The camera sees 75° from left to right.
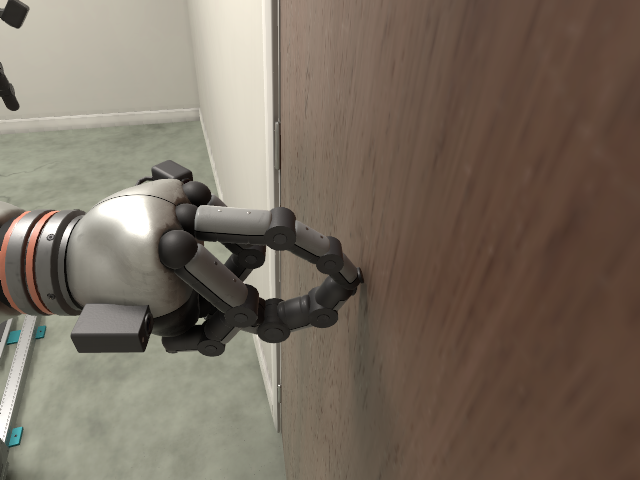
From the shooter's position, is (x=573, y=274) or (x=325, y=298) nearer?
(x=573, y=274)

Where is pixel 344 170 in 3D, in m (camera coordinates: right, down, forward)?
(0.017, -0.048, 0.289)

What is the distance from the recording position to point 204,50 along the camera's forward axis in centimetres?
205.2

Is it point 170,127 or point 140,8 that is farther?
point 170,127

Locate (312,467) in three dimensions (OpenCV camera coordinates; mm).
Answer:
(-11, 320, 590)

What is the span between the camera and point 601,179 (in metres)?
0.082

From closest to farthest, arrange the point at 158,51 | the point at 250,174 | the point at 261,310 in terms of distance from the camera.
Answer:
the point at 261,310, the point at 250,174, the point at 158,51

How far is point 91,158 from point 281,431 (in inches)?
89.71

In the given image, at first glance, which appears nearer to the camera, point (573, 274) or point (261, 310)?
point (573, 274)

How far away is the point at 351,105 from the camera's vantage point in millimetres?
260

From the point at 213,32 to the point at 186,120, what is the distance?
1.907m

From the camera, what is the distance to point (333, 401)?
0.391 metres

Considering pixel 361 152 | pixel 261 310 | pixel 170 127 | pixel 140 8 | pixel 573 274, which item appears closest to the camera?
pixel 573 274

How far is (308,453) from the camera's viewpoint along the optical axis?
0.629m

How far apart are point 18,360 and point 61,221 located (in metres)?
1.680

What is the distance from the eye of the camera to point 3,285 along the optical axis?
210mm

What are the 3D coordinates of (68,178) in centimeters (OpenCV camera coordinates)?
(-153.9, -37.6, 256.8)

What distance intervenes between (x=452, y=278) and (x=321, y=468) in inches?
17.40

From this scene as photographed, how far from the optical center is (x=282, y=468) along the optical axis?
1.321 meters

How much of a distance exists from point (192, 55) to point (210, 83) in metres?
1.266

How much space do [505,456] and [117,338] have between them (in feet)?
0.542

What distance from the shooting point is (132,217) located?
0.664 feet

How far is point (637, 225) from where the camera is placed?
7.5 cm
